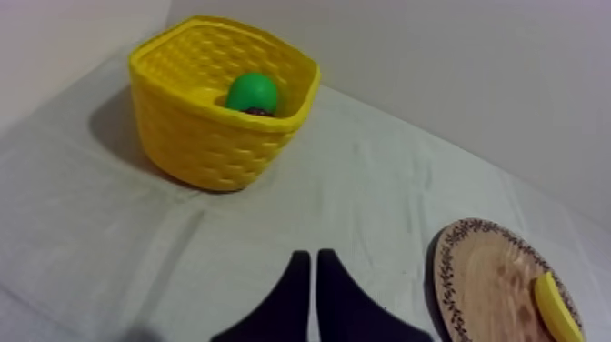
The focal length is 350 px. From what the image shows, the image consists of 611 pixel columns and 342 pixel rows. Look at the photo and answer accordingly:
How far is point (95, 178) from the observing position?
30.9cm

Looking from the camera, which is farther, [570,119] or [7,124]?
[570,119]

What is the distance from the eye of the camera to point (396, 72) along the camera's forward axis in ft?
1.99

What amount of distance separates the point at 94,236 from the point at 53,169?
0.328 ft

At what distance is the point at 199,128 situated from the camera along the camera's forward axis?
289mm

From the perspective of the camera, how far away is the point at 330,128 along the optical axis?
533mm

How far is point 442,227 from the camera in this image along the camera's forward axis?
43.5 cm

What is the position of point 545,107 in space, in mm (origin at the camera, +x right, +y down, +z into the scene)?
(485, -134, 578)

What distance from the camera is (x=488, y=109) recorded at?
60.8cm

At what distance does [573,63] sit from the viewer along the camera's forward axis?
1.700 feet

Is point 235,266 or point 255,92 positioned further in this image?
point 255,92

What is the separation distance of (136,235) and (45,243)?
0.09 m

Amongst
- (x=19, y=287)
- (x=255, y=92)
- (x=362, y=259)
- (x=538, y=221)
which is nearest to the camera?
(x=19, y=287)

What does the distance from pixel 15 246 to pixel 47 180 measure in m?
0.08

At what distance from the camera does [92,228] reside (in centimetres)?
26.8

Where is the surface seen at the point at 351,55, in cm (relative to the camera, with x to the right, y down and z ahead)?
(8.3, -21.4, 60.4)

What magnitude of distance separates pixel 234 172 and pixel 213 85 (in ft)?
0.62

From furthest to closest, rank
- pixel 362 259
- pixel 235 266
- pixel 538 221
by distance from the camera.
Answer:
1. pixel 538 221
2. pixel 362 259
3. pixel 235 266

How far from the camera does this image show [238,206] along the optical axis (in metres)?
0.36

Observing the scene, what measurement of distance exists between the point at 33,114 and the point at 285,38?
43.9cm

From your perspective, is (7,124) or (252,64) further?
(252,64)

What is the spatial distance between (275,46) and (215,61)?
0.09 m

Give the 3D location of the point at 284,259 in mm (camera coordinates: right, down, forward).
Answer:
(-20, 80, 324)
